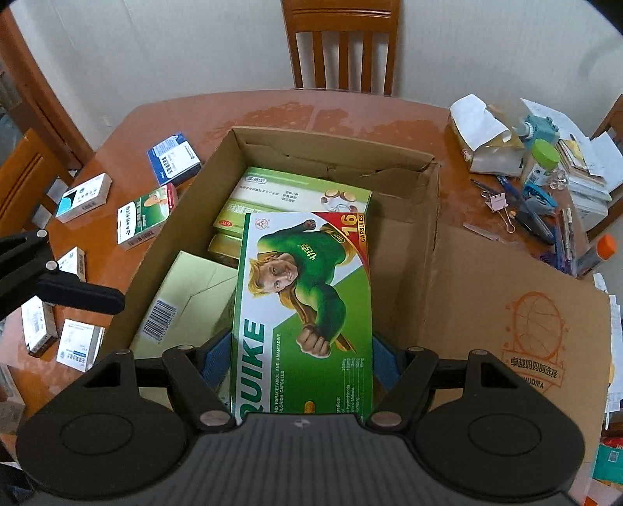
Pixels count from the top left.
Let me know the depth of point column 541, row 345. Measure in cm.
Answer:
approximately 21 cm
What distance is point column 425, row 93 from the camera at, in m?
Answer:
approximately 0.88 m
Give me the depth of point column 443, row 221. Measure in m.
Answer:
approximately 0.33 m
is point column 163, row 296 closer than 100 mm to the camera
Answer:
nope
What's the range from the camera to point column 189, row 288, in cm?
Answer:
approximately 23 cm
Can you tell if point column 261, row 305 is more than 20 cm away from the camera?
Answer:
nope
